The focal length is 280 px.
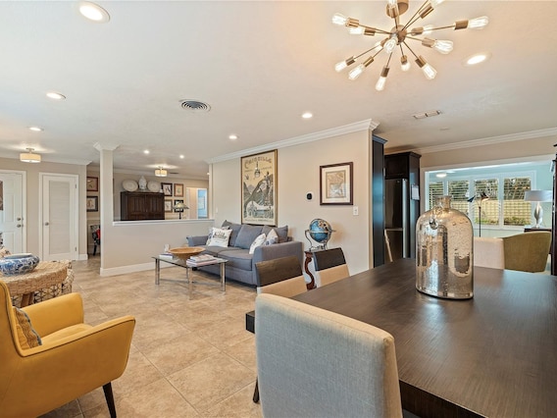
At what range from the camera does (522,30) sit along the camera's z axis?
188 cm

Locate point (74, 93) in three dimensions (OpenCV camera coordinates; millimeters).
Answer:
(-2051, -1155, 2655)

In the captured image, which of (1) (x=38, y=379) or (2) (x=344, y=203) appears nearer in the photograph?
(1) (x=38, y=379)

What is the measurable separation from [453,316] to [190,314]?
2.68 meters

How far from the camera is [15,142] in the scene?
457 cm

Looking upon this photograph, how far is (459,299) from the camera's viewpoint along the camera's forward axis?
4.68ft

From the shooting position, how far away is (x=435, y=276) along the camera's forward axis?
1.48 meters

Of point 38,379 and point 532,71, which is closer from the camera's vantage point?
point 38,379

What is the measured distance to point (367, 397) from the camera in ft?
1.98

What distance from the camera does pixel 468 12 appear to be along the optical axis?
1.69 m

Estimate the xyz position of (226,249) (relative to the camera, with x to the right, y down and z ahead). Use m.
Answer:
(-0.95, 0.73, 4.90)

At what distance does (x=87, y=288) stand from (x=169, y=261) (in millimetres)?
1312

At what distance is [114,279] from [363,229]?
13.7 ft

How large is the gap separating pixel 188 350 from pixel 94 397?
0.72 metres

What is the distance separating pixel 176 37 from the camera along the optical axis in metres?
1.82

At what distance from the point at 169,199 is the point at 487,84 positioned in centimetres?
873

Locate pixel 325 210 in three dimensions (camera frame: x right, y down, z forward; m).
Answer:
(0.72, 0.02, 4.37)

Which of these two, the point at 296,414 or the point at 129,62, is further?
the point at 129,62

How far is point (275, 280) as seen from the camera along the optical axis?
1.64m

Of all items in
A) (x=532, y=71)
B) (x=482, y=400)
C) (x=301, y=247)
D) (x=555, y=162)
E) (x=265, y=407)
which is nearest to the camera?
(x=482, y=400)

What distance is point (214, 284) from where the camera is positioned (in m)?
4.39

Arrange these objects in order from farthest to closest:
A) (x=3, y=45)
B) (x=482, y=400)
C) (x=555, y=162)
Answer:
(x=555, y=162) → (x=3, y=45) → (x=482, y=400)

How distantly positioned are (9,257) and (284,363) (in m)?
2.47
